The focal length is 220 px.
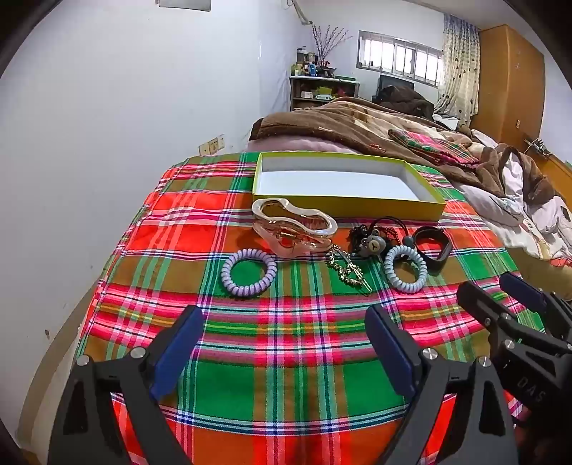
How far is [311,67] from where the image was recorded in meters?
1.769

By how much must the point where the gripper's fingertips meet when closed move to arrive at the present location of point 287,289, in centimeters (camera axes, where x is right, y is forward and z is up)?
(0.5, 6.6, -0.5)

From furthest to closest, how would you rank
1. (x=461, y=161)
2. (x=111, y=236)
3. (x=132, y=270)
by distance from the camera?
1. (x=111, y=236)
2. (x=461, y=161)
3. (x=132, y=270)

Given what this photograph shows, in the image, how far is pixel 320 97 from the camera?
1959 mm

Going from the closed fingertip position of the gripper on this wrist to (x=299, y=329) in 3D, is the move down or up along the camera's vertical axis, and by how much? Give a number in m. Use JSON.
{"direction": "down", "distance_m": 0.032}

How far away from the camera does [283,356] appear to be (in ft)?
0.488

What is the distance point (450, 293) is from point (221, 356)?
0.765ft

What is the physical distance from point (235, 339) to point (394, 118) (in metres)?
1.303

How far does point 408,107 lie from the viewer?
167.3cm

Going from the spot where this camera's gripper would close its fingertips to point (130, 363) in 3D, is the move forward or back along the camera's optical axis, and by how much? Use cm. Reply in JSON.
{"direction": "back", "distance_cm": 7.2}

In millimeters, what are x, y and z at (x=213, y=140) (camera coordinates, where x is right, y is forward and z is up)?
(-435, 1217, 661)

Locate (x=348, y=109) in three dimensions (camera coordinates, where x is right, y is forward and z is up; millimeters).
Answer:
(295, 813, 608)

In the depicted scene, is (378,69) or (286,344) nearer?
(286,344)

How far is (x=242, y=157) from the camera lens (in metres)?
0.415

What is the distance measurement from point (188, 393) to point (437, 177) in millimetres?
567

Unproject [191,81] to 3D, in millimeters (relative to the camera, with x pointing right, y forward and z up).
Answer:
(-485, 853, 880)

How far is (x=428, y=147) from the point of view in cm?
59.3

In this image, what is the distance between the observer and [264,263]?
0.218 meters

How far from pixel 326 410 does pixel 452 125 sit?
109.83 inches

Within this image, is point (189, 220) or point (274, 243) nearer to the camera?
point (274, 243)

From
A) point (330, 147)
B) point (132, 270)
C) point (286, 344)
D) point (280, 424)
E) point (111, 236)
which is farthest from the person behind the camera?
point (111, 236)

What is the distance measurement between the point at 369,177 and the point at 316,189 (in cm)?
11.8

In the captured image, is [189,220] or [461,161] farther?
[461,161]

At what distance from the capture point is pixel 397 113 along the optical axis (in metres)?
1.422

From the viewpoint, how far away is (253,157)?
1.368ft

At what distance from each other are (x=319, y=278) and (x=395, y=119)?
1207 mm

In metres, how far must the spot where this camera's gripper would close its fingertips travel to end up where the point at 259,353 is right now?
0.053
